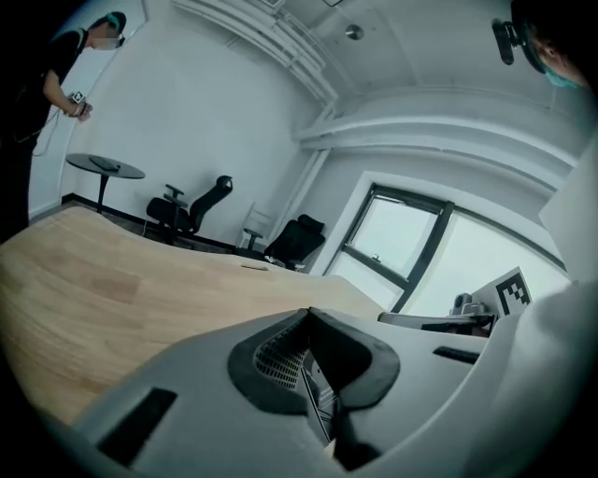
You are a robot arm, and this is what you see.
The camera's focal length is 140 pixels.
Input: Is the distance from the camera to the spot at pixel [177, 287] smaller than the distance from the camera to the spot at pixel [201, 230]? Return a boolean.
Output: True
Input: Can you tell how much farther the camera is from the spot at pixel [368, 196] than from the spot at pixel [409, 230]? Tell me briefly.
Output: The spot at pixel [368, 196] is 0.37 m farther back.
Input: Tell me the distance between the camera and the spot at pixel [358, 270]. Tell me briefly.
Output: 1.50 m, roughly.
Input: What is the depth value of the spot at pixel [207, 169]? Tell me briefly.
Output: I'd say 1.42 m.
